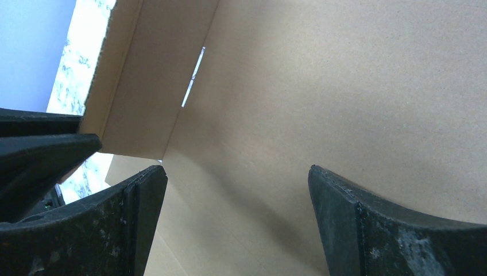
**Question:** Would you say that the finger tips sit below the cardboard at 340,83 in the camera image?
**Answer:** Yes.

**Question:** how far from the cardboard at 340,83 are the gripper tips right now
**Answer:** Right now, the cardboard at 340,83 is 8.3 centimeters from the gripper tips.

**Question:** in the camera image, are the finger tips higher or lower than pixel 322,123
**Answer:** The finger tips are lower in the camera image.

